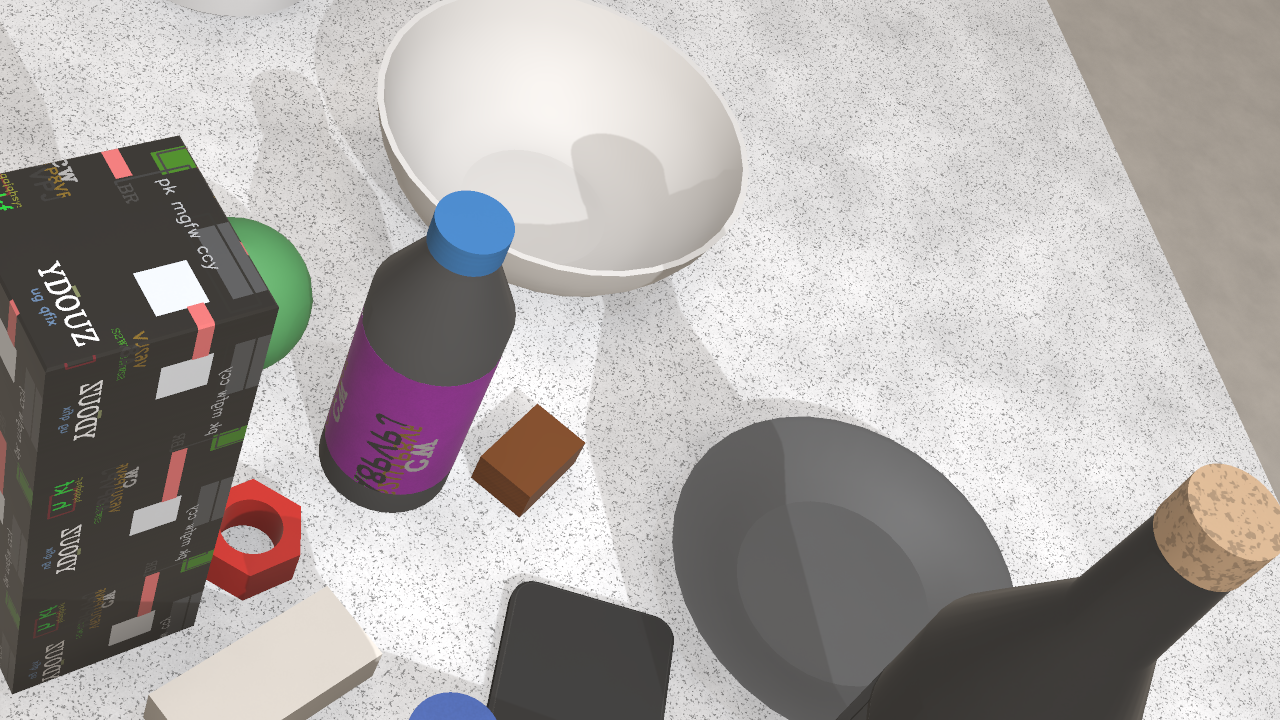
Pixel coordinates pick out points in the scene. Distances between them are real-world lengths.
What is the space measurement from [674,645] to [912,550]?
0.438 ft

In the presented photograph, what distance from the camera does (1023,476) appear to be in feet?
2.818

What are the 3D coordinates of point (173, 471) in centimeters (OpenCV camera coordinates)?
(-15.2, 3.6, 56.1)

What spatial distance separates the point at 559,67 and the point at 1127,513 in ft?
1.195

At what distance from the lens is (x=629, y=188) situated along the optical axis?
2.869ft

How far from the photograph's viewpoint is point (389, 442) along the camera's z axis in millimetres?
688

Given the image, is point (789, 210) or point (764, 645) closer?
point (764, 645)

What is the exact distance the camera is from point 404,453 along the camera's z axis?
693 millimetres

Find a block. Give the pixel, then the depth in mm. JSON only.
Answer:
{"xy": [527, 460], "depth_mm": 746}

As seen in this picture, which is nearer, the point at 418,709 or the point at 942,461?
the point at 418,709

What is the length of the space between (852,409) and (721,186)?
0.416 feet

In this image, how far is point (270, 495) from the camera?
0.691 m

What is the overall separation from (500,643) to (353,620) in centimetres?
6.5

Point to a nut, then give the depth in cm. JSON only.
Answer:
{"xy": [271, 521], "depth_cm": 69.5}

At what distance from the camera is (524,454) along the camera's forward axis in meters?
0.747

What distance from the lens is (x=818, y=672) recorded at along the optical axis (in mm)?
746

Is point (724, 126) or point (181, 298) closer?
point (181, 298)

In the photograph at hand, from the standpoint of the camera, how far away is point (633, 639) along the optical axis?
72.1cm

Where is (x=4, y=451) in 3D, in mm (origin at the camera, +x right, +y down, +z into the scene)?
(-198, 29, 539)
